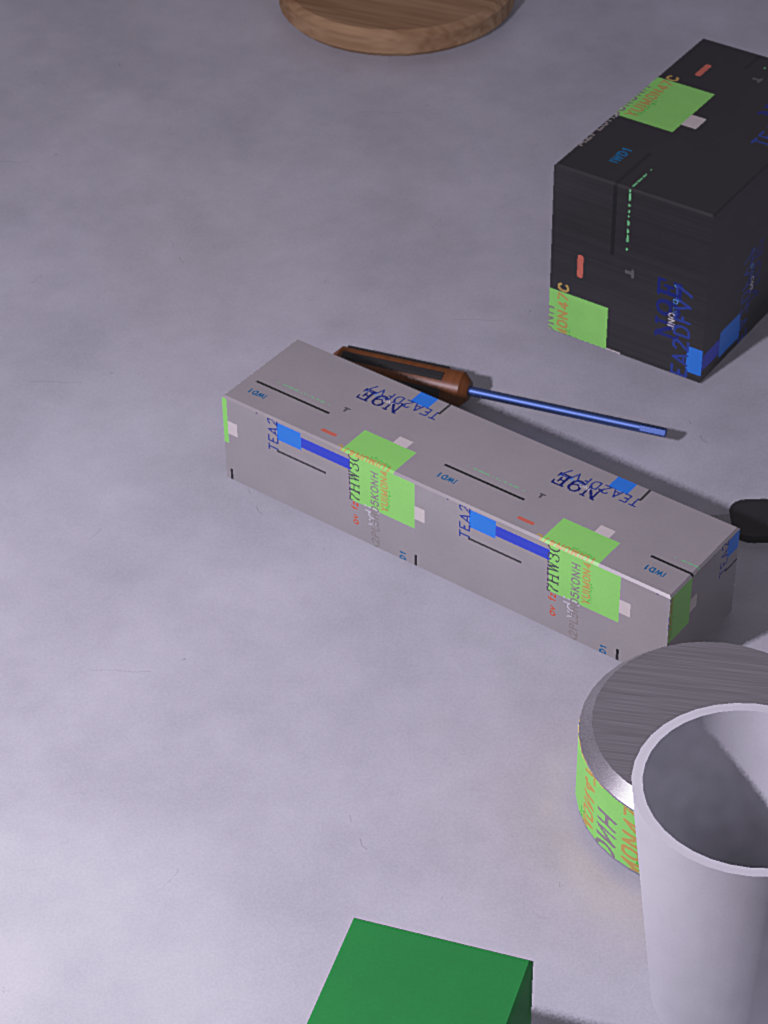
Measure the box at (668, 217) to the screwdriver at (463, 388), straight line.
0.101 m

Q: distance between the surface at (688, 438) and the surface at (609, 158)?
0.113 m

Going by depth from the camera, is the surface at (119, 992) the nearer one relative to the box at (668, 217)? (yes/no)
Yes

Please report the distance between the lens and the surface at (676, 363).
0.962 m

Quick one: depth of the screwdriver at (463, 388)?
0.943 m

Guess how far the surface at (729, 603) is from the lens.
0.852 m

Could you estimate how far the surface at (627, 650) is from the camera?
0.832 m

